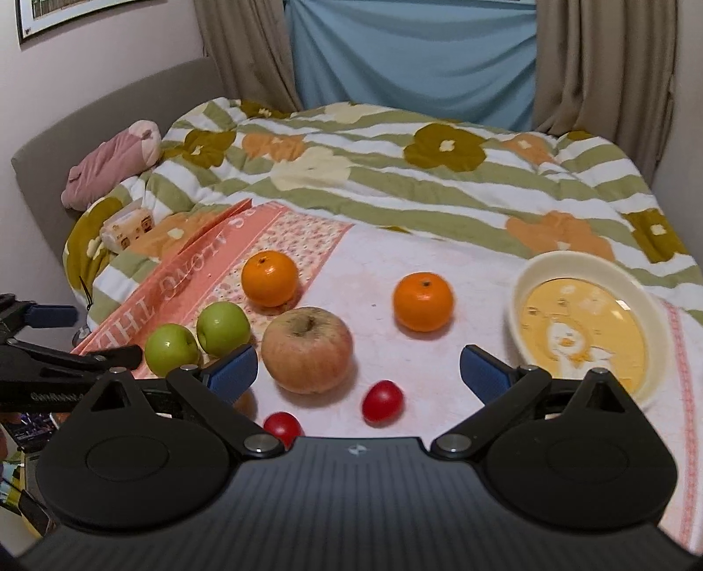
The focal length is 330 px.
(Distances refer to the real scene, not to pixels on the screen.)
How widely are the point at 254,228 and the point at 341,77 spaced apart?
1306 mm

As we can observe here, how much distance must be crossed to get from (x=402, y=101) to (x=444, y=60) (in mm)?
291

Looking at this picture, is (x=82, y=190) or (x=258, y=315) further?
(x=82, y=190)

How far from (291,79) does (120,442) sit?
1.660 metres

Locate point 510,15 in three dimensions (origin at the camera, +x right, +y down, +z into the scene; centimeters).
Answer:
(64.7, -107.7, 93.9)

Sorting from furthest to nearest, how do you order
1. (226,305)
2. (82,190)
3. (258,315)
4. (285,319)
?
1. (82,190)
2. (258,315)
3. (226,305)
4. (285,319)

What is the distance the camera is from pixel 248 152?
39.73 inches

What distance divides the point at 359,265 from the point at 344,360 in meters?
0.155

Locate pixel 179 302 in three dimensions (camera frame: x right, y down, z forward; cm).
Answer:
(-21.0, 3.6, 34.9)

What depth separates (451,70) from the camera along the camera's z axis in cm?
122.1

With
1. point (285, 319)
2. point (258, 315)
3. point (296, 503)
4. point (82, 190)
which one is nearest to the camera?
point (296, 503)

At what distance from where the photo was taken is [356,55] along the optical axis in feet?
4.266

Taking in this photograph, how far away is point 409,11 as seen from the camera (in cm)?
108.7

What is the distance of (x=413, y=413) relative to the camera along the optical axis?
0.246m

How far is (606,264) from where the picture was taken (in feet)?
0.983

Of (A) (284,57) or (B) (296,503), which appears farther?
(A) (284,57)

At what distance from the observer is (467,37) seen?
1090 mm

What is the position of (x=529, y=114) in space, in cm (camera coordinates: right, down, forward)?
(78.9, -71.8, 122.5)

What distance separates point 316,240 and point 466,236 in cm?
38.6

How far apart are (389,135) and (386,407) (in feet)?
3.196

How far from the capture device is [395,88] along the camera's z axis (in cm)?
136.4

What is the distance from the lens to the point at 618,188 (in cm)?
76.4
